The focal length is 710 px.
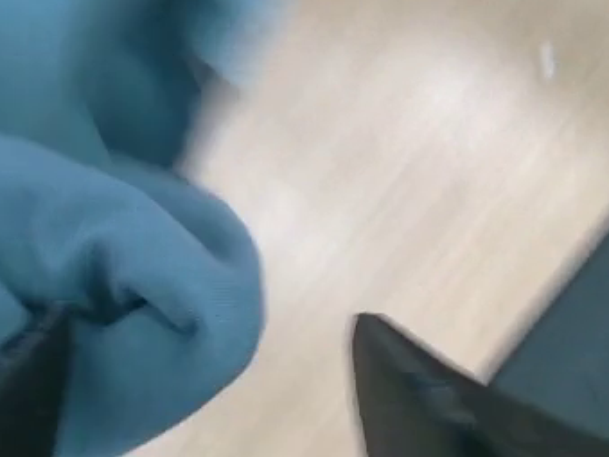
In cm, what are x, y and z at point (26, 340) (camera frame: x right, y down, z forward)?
(-4.8, 1.9, 11.6)

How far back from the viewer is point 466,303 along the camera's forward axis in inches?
17.68

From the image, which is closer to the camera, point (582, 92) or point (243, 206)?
point (243, 206)

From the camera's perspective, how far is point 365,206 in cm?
43.3

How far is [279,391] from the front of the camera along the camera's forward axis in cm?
43.2

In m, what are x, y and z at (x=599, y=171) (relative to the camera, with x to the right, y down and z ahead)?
(0.182, -0.035, 0.458)

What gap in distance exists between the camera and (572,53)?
17.67 inches

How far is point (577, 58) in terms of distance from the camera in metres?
0.45

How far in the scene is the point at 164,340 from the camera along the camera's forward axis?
0.499 ft

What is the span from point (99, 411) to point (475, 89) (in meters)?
0.34

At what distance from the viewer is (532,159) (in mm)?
450

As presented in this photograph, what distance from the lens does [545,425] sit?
0.09 meters

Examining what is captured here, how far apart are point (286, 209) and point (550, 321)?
0.18 m

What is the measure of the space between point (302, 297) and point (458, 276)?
0.322ft

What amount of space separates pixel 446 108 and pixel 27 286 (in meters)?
0.33

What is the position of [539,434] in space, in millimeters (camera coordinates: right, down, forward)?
(27, 24, 84)

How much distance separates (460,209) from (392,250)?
4.9cm

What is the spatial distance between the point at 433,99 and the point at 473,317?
0.14m

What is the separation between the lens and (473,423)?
87 mm
